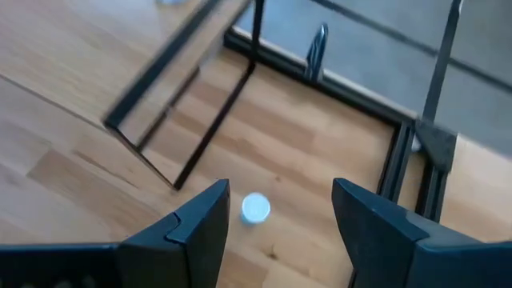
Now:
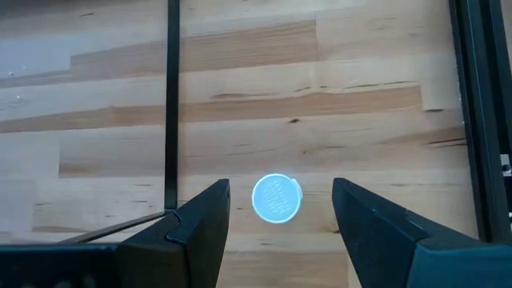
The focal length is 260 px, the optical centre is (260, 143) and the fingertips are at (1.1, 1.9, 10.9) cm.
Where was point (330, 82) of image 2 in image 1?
[307, 168]
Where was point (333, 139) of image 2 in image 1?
[293, 200]
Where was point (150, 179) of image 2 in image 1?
[173, 163]
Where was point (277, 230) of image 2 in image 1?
[234, 237]
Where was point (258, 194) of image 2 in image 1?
[248, 201]
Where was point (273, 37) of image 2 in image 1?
[289, 126]
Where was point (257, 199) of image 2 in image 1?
[246, 203]
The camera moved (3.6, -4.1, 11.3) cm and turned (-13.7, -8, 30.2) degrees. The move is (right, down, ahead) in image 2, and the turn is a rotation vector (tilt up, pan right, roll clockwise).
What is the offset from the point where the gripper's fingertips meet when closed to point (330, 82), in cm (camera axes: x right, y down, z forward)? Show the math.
In image 1: (307, 168)
Lens distortion: small
With the camera's turn undone = (307, 168) rotated by (13.7, 8, -30.2) degrees = (335, 70)
Disparity in y = 70 − 82 = -12 px
Pixels from centre = 70 − 143 = -73 px
Depth = (focal length × move down − pixels from centre × move ahead) / disparity = (260 × (-4.1) − (-73) × 11.3) / (-12) = (-1066 − (-824.9)) / (-12) = -241.1 / (-12) = 20.1 cm
Right of the camera = (x − centre x) × depth / focal length = (330 − 260) × 20.1 / 260 = 5.4 cm
Down from the camera = (y − centre y) × depth / focal length = (82 − 143) × 20.1 / 260 = -4.7 cm
Offset = (right, down, depth) − fingertips = (5.4, -4.7, 20.1) − (1.1, 1.9, 10.9) = (4.3, -6.6, 9.2) cm
Between the fingers? no
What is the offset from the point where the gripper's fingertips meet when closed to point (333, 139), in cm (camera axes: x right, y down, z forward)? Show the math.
In image 1: (293, 200)
Lens distortion: small
With the camera's turn undone = (293, 200) rotated by (13.7, 8, -30.2) degrees = (337, 106)
Disparity in y = 106 − 139 = -33 px
Pixels from centre = 106 − 143 = -37 px
Depth = (focal length × move down − pixels from centre × move ahead) / disparity = (260 × (-4.1) − (-37) × 11.3) / (-33) = (-1066 − (-418.1)) / (-33) = -647.9 / (-33) = 19.6 cm
Right of the camera = (x − centre x) × depth / focal length = (333 − 260) × 19.6 / 260 = 5.5 cm
Down from the camera = (y − centre y) × depth / focal length = (139 − 143) × 19.6 / 260 = -0.3 cm
Offset = (right, down, depth) − fingertips = (5.5, -0.3, 19.6) − (1.1, 1.9, 10.9) = (4.4, -2.2, 8.7) cm
Between the fingers? no
